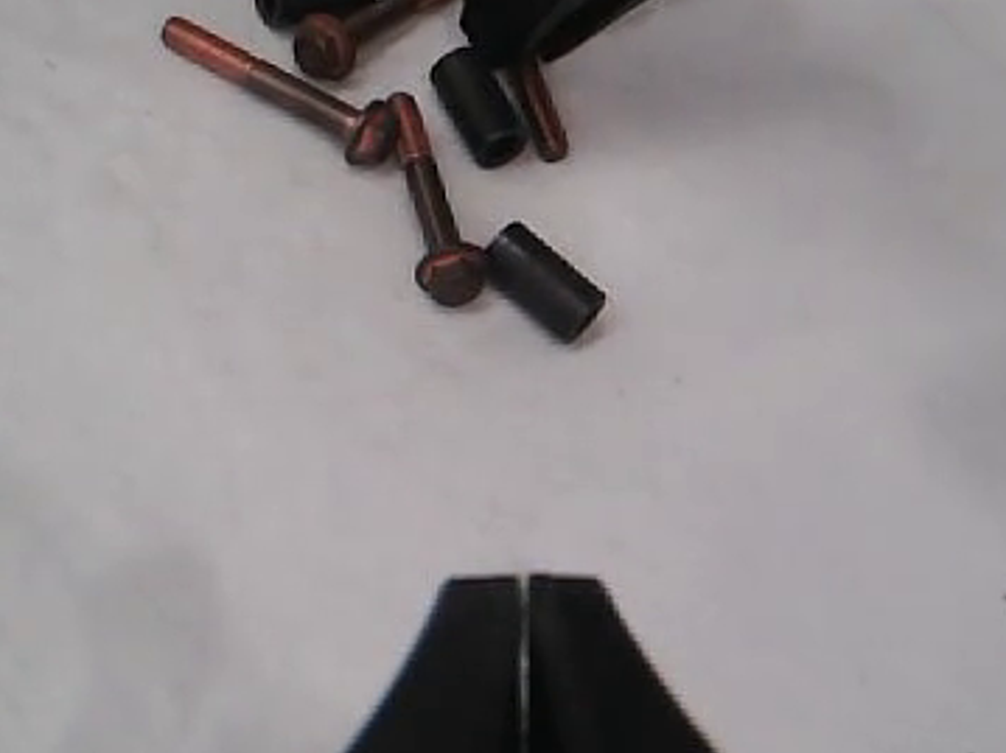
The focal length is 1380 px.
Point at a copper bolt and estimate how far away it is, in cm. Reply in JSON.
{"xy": [360, 127], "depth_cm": 39.7}
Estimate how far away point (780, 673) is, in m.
0.351
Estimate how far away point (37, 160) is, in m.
0.373
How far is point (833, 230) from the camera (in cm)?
44.4
